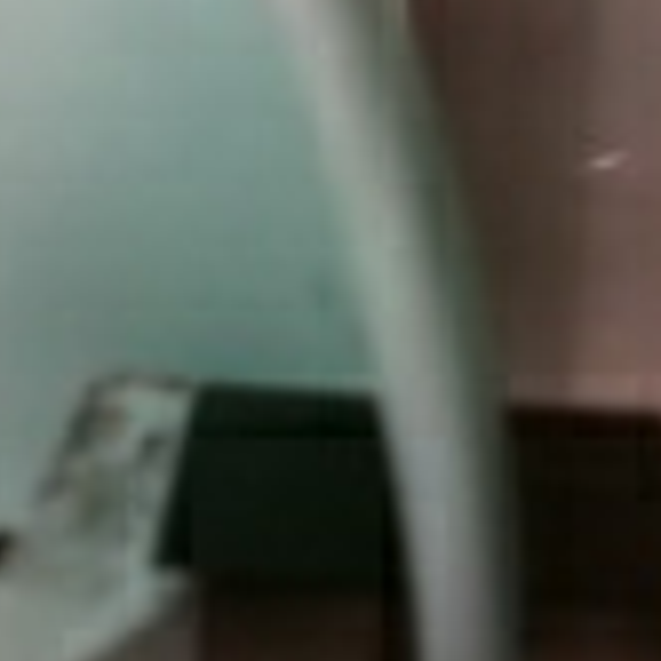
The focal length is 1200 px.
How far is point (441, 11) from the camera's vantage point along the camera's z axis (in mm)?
204

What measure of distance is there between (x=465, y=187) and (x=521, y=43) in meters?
0.026

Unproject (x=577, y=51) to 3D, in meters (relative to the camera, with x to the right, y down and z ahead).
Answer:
(0.042, -0.047, 0.201)

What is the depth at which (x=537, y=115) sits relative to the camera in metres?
0.206

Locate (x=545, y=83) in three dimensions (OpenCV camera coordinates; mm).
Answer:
(37, -42, 204)

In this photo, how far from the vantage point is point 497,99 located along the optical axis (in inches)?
8.15

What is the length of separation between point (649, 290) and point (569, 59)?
0.141ft

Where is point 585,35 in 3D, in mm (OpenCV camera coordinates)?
(43, -49, 200)

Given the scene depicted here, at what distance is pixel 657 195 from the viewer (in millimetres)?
205

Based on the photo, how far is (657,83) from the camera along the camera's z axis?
0.199 meters

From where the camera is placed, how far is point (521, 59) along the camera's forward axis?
0.204m

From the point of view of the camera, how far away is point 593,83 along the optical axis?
20.2 centimetres

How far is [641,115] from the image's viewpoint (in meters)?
0.202

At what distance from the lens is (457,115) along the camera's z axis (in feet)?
0.686

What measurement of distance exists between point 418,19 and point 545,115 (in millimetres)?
27
